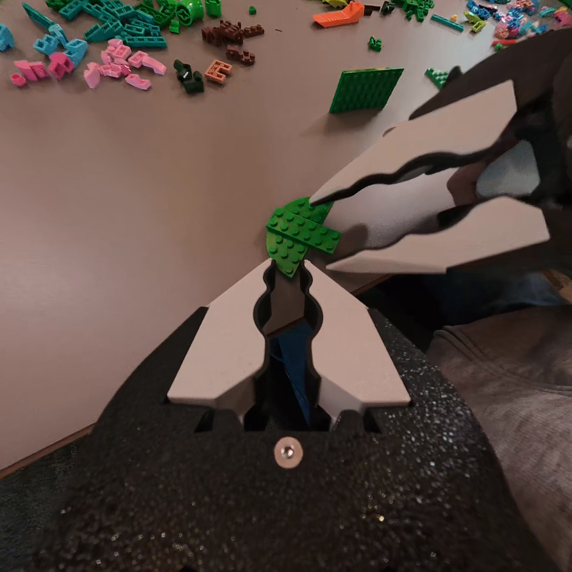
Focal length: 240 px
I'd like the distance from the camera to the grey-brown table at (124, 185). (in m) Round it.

0.16

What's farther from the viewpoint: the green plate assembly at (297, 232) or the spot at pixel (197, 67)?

spot at pixel (197, 67)

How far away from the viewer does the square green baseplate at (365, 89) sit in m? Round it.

0.21

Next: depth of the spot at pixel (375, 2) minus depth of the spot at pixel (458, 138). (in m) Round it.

0.21

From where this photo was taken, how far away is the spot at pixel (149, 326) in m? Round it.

0.13

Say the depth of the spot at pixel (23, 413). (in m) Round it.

0.11

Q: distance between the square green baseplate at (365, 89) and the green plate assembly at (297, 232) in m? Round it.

0.16

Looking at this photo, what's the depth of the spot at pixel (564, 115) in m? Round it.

0.10

